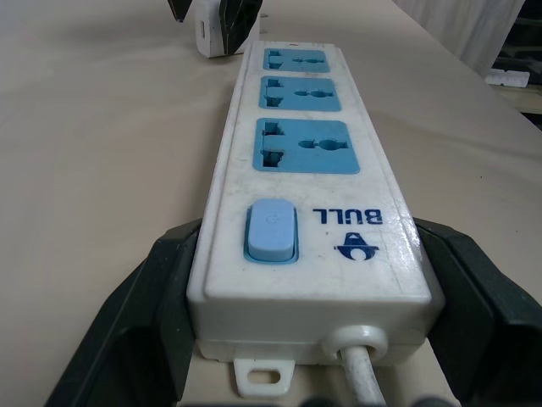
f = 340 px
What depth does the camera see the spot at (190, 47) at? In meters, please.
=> The depth is 0.260 m.
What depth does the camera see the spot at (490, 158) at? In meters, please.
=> The depth is 0.173 m.
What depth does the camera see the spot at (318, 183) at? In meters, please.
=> The depth is 0.097 m.
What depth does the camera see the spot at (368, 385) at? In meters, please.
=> The depth is 0.071 m.
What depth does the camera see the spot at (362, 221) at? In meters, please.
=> The depth is 0.086 m.
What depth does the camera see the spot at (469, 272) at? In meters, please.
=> The depth is 0.065 m.
